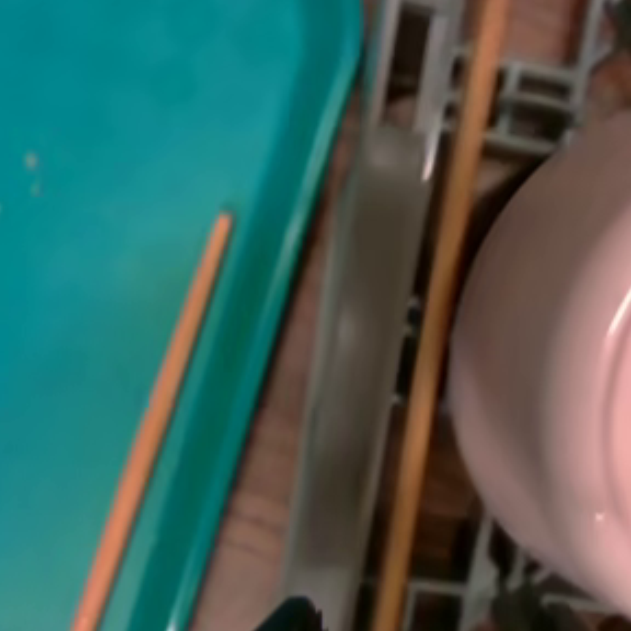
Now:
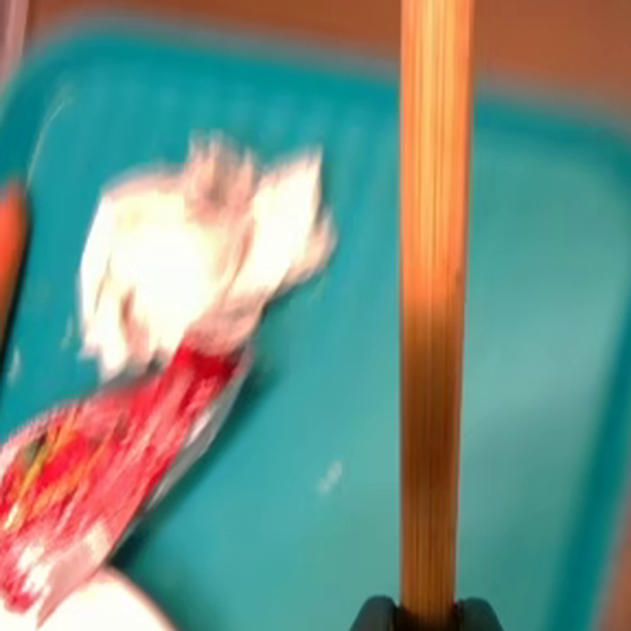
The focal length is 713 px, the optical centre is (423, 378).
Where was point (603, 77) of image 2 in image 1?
out of view
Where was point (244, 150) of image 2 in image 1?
out of view
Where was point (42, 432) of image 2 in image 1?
out of view
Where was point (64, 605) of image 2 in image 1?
out of view
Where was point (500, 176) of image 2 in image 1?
out of view
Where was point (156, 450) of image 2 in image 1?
out of view
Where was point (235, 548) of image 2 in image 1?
out of view
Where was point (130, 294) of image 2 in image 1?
out of view
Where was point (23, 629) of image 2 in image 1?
out of view
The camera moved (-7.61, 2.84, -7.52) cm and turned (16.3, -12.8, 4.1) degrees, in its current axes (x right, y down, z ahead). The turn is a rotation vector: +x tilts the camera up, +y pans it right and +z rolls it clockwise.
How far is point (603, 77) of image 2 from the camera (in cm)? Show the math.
Match in image 1: out of view, so can't triangulate
Depth by eye ≈ 28.7 cm
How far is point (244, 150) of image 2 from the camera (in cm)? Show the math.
Match in image 1: out of view, so can't triangulate
Depth by eye ≈ 30.4 cm
